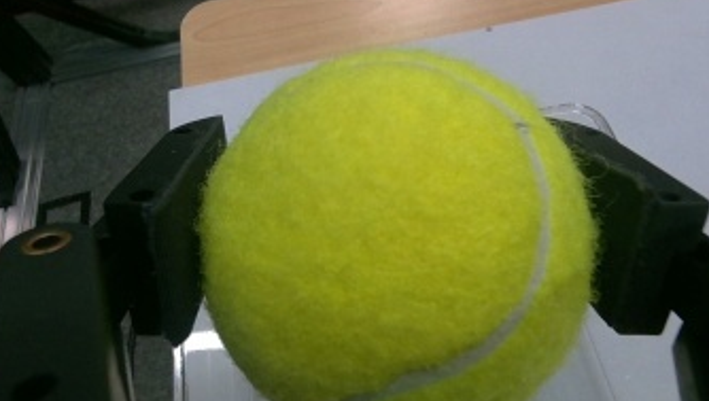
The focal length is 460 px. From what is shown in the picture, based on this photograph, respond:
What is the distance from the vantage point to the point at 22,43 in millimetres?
1119

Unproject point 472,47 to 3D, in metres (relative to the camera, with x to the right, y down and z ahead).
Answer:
(0.072, -0.094, 0.281)

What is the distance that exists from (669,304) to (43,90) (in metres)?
1.419

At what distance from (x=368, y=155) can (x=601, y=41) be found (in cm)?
26.7

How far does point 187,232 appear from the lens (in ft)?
0.282

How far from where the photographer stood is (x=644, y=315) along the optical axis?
85mm

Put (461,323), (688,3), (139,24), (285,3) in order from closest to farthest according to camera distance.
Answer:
(461,323)
(688,3)
(285,3)
(139,24)

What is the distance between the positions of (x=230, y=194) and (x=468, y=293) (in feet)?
0.144

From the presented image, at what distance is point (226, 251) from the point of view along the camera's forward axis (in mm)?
80

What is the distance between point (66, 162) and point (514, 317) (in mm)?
1235

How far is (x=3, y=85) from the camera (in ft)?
3.861

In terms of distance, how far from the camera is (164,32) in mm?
1205

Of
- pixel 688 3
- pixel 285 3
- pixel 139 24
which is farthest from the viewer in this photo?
pixel 139 24

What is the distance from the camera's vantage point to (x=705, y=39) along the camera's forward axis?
27.0 cm

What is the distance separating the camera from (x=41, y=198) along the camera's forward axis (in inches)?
40.88

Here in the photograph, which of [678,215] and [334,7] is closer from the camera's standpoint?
[678,215]

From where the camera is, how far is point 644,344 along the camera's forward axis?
200 mm

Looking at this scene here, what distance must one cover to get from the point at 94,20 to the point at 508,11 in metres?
1.122

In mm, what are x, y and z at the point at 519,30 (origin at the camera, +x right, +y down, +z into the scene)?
(102, -106, 284)

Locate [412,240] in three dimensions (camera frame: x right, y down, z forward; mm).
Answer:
(9, 6, 69)

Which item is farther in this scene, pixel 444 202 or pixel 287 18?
pixel 287 18

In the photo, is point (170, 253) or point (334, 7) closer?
point (170, 253)
